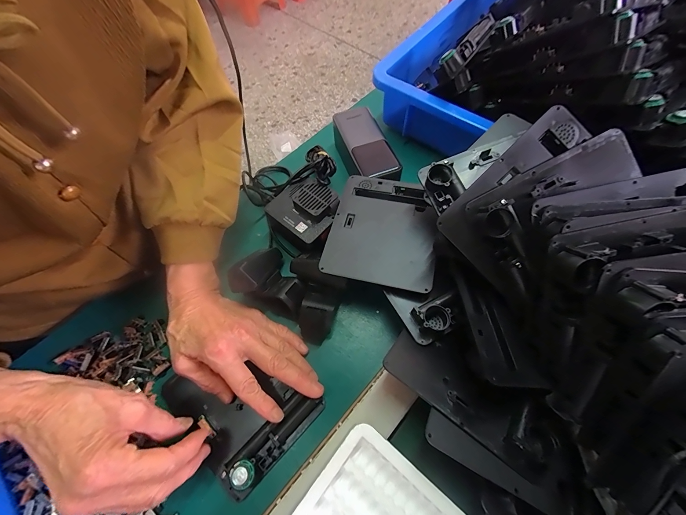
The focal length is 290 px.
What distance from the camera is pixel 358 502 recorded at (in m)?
0.24

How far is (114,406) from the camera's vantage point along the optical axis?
8.26 inches

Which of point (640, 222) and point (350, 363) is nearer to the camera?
point (640, 222)

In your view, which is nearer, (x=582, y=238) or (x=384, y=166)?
(x=582, y=238)

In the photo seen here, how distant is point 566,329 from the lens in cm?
19.3

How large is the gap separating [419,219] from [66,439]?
1.081 ft

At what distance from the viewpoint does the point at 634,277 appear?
0.16 metres

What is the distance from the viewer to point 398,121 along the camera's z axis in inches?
16.40

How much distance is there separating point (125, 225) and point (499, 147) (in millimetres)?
385

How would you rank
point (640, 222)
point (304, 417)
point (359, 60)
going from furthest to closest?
point (359, 60), point (304, 417), point (640, 222)

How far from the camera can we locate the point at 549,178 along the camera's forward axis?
22.5cm

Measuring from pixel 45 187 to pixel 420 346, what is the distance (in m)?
0.29

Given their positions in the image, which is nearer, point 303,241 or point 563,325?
point 563,325

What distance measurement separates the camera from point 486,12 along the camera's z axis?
496mm

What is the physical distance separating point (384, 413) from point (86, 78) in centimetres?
34.7

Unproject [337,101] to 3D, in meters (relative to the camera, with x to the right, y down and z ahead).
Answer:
(-0.035, -0.926, 1.715)

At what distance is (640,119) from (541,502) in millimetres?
324

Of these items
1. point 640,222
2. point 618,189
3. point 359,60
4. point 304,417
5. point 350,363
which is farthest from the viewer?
point 359,60

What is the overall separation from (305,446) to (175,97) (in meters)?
0.35

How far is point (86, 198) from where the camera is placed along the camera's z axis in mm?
212

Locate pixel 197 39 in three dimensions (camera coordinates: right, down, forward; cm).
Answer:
(-12.8, -19.1, 25.4)

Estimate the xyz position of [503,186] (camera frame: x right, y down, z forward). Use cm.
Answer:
(12.8, -5.7, 23.0)

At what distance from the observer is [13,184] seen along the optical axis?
16.8cm
